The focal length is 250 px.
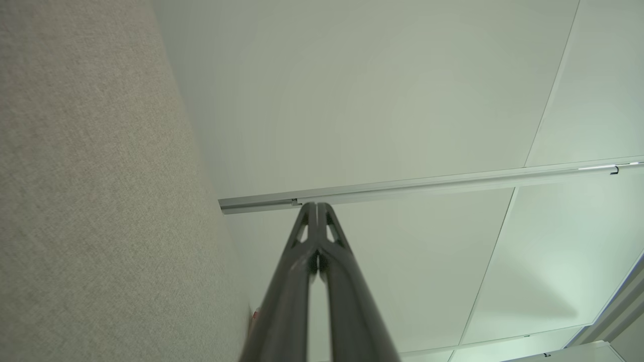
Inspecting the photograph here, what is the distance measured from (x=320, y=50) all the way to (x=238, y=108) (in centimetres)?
21.3

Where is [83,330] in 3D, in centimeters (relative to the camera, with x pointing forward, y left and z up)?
(15.4, 15.5, -10.2)

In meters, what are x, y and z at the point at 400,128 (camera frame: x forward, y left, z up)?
(0.568, -0.186, 0.109)

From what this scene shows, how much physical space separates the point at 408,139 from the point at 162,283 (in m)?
0.540

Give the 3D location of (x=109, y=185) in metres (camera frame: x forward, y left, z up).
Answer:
(0.190, 0.165, -0.008)

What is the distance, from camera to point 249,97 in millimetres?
524

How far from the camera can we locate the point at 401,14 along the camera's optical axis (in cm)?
46.9

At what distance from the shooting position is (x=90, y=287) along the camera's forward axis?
16.3 cm

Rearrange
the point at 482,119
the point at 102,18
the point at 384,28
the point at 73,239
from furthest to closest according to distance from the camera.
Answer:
the point at 482,119 > the point at 384,28 > the point at 102,18 > the point at 73,239

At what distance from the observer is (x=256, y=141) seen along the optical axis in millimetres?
570

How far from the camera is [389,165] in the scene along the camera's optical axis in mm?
625

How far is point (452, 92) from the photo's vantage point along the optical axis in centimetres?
53.8

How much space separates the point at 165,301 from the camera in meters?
0.241

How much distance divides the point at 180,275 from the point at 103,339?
107 millimetres

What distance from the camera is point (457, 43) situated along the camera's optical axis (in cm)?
49.4

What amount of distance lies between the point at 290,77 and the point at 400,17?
0.800ft

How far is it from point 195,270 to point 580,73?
0.847m

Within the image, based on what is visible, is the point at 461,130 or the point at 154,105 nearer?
the point at 154,105

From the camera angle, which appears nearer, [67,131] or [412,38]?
[67,131]

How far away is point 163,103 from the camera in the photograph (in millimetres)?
287

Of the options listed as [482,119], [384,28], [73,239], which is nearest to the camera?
[73,239]

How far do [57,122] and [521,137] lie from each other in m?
0.818

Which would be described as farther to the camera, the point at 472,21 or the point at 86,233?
the point at 472,21
